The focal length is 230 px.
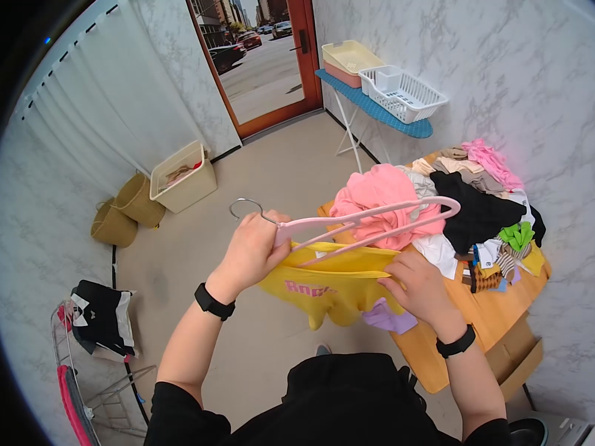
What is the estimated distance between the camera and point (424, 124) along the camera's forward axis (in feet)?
2.798

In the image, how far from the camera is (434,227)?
0.633 metres

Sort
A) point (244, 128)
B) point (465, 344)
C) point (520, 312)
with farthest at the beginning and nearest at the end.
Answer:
point (244, 128) → point (520, 312) → point (465, 344)

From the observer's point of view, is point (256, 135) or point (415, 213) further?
point (256, 135)

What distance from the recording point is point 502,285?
507 millimetres

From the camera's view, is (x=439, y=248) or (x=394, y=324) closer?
(x=394, y=324)

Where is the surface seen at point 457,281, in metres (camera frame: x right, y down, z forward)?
(0.508, 0.185, 0.586)

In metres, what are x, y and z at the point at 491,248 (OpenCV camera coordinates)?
(0.616, 0.073, 0.533)

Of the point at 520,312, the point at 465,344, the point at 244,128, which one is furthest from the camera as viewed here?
the point at 244,128

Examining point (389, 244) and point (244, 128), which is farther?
point (244, 128)

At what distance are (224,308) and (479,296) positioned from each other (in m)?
0.748

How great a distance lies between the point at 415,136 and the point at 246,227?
0.852 metres

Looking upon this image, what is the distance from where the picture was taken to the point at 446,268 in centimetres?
60.3

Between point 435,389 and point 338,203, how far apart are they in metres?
0.690

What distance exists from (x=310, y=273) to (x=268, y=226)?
0.124 m

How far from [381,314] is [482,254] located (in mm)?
390

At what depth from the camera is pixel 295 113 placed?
2.146m

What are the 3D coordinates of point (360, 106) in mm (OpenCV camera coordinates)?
(287, -582, 992)

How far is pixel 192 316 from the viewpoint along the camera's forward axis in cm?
28.8

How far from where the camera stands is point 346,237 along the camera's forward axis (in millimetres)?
729

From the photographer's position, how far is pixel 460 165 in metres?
0.634

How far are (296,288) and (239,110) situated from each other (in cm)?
197.4

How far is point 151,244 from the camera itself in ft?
6.130
